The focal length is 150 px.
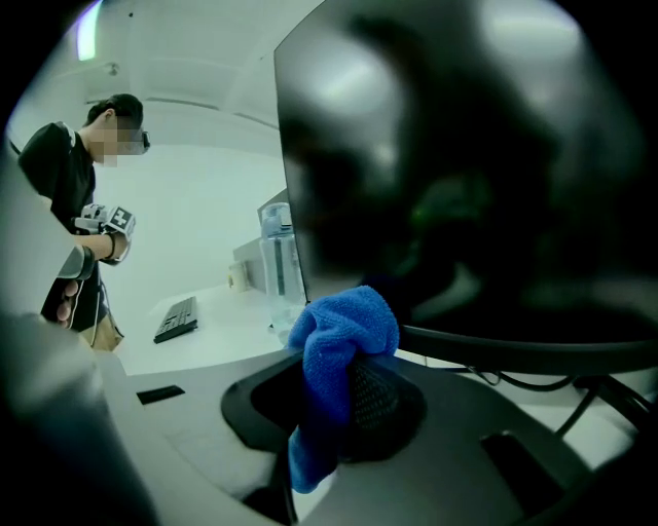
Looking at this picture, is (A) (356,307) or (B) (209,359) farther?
(B) (209,359)

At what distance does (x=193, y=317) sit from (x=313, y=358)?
1.594 feet

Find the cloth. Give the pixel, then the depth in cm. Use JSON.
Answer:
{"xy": [335, 364], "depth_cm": 7.8}

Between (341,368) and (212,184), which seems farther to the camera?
(212,184)

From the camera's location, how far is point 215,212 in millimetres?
1581

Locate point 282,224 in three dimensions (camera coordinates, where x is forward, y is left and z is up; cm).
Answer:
(22.9, 7.1, 6.5)

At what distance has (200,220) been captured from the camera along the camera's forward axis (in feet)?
4.81

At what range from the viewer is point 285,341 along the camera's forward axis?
266 mm

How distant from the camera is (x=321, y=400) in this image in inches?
3.05

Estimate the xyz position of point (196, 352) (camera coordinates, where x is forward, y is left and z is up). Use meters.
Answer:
(0.243, 0.277, -0.182)

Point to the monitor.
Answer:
(474,175)

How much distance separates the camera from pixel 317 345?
0.257 feet

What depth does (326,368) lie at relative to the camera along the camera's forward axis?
0.08 metres

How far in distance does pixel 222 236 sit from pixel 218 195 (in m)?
0.53

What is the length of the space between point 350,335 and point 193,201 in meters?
2.20

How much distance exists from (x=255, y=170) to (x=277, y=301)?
245.0 cm

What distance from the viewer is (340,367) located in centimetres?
7.9

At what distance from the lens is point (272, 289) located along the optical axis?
25.0 cm
